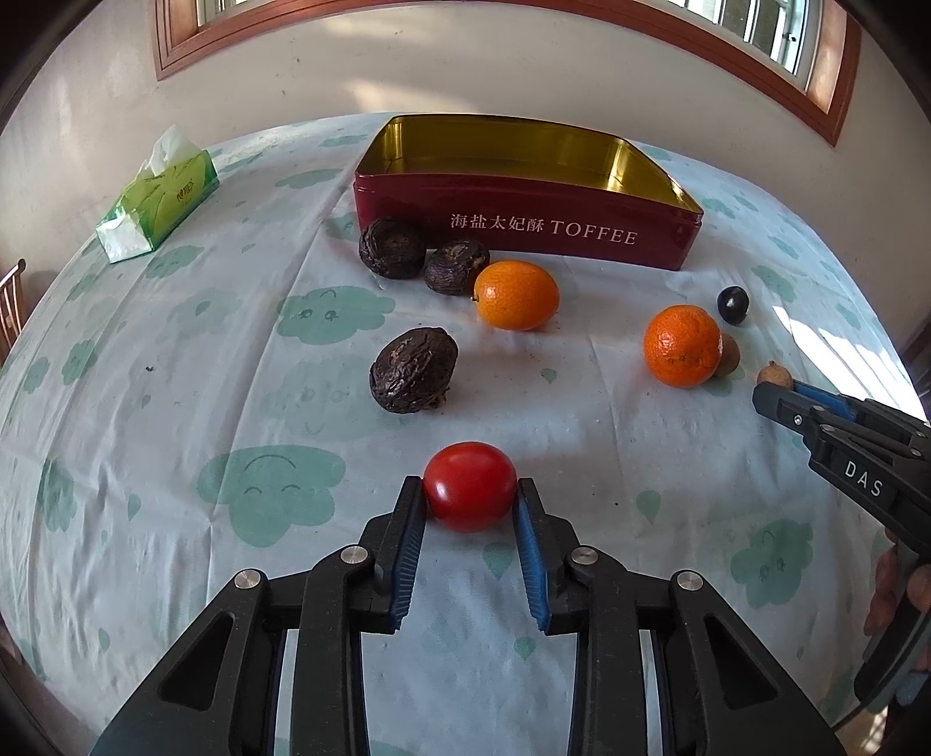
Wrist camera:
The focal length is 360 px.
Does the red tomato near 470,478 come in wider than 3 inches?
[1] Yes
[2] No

[2] No

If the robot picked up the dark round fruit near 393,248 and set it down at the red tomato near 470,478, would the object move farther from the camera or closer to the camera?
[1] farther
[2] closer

[2] closer

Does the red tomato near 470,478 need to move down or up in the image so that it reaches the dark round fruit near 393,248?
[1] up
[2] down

[1] up

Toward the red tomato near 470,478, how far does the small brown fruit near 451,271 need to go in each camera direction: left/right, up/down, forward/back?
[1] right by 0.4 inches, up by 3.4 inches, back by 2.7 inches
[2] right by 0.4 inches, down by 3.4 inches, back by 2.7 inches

[2] right by 0.4 inches, down by 3.4 inches, back by 2.7 inches

